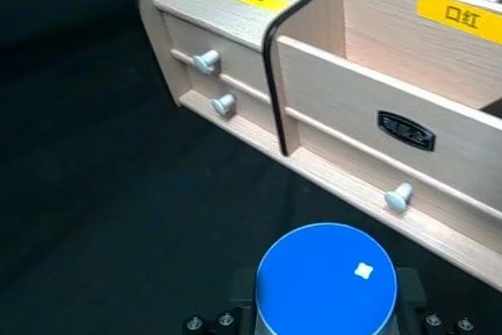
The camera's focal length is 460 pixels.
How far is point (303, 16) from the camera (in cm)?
24.1
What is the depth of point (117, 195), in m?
0.289
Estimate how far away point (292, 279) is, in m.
0.154
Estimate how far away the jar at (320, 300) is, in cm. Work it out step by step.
True size: about 4.5 cm
Edges: (256, 300), (394, 300)
Apparent size = 394 - 256 = 138 px
Distance = focal length * true size / apparent size = 460 * 4.5 / 138 = 15.0 cm
